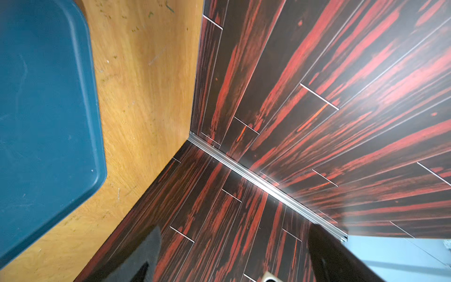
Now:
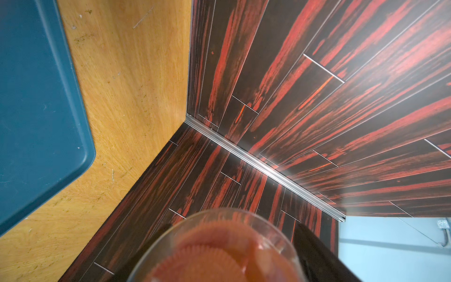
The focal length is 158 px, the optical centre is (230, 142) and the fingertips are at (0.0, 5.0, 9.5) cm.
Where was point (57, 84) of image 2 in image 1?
[82, 117]
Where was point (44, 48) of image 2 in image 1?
[77, 89]
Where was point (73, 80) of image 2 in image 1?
[96, 113]
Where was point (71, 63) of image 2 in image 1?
[96, 100]
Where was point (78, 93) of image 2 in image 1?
[99, 124]
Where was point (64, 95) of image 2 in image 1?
[86, 126]
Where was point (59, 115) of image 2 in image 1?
[80, 143]
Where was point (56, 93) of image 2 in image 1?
[81, 125]
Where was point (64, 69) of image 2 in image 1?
[89, 105]
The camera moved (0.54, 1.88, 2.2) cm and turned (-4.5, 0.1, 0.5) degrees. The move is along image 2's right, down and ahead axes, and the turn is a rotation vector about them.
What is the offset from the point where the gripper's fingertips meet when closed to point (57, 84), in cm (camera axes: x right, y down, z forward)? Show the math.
In image 1: (82, 117)
Lens distortion: small
Without the rotation = (82, 117) rotated by (4.5, -0.1, -0.5) degrees = (79, 105)
Parallax in x = 79 - 57 = 22 px
Pixels from centre = 79 - 230 = -151 px
Depth = (focal length * move right - pixels from centre * move ahead) / parallax = (158 * 0.54 - (-151) * 2.2) / 22 = (85.32 - (-332.2)) / 22 = 417.52 / 22 = 19.0 cm
Right of the camera ~ -20.9 cm
Down from the camera ~ -6.6 cm
Offset = (right, down, depth) - fingertips = (-20.9, -6.6, 19.0) - (0.0, 5.0, 9.5) = (-20.9, -11.6, 9.5) cm
Between the fingers? no
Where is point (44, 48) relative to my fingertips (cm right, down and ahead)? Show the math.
In image 1: (77, 89)
Lens distortion: small
Without the rotation = (77, 89) rotated by (4.5, -0.1, -0.5) degrees = (71, 76)
Parallax in y = 76 - 48 = 28 px
Pixels from centre = 76 - 142 = -66 px
Depth = (focal length * move down - pixels from centre * move ahead) / parallax = (158 * 1.88 - (-66) * 2.2) / 28 = (297.04 - (-145.2)) / 28 = 442.24 / 28 = 15.8 cm
Right of the camera ~ -18.6 cm
Down from the camera ~ -8.9 cm
Offset = (right, down, depth) - fingertips = (-18.6, -8.9, 15.8) - (0.0, 5.0, 9.5) = (-18.6, -13.9, 6.3) cm
Between the fingers? no
